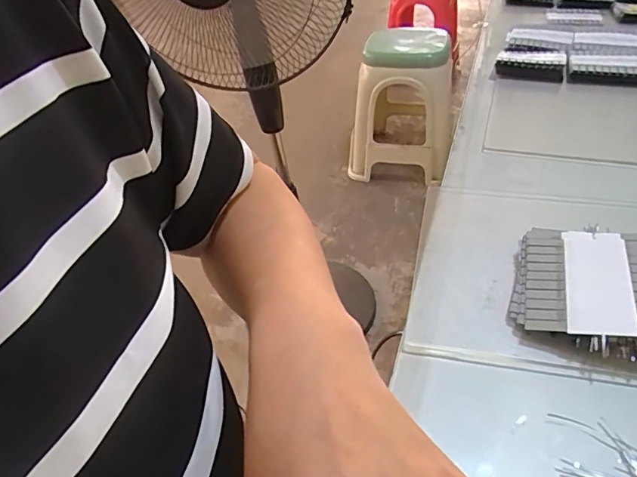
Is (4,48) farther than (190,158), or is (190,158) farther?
(190,158)

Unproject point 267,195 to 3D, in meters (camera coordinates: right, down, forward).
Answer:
(-0.034, -0.029, 0.328)

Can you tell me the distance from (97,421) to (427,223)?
260mm

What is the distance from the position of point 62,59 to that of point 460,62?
241.8 centimetres

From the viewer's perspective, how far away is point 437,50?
5.043 ft

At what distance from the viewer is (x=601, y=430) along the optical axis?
23.3 centimetres

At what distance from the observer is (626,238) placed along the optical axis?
0.303m

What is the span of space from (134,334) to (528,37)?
0.649 metres

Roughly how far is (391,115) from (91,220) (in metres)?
1.980

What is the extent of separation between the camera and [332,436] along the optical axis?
0.565 ft

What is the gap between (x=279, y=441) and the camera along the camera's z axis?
6.78 inches

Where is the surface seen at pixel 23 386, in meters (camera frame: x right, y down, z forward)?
(-0.098, 0.049, 0.166)

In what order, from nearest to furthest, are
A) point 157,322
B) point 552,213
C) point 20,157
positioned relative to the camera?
point 20,157 < point 157,322 < point 552,213

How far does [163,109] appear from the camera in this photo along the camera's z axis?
260 mm

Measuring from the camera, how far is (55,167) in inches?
7.56

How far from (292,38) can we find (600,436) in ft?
2.471

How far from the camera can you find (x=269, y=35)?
2.861 ft

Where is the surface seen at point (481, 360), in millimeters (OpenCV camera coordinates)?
(93, 69, 272)

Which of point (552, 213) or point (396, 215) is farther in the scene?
point (396, 215)

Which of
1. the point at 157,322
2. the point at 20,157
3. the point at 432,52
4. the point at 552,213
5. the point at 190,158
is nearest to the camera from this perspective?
the point at 20,157

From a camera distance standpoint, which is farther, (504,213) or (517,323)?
(504,213)

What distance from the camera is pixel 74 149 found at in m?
0.204
